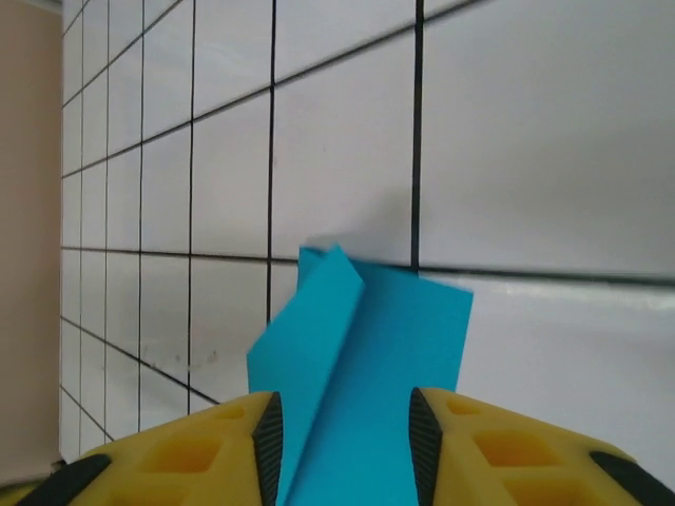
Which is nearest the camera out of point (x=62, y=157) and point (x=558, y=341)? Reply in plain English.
The closer one is point (x=558, y=341).
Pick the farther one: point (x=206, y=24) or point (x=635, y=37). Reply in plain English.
Point (x=206, y=24) is further away.
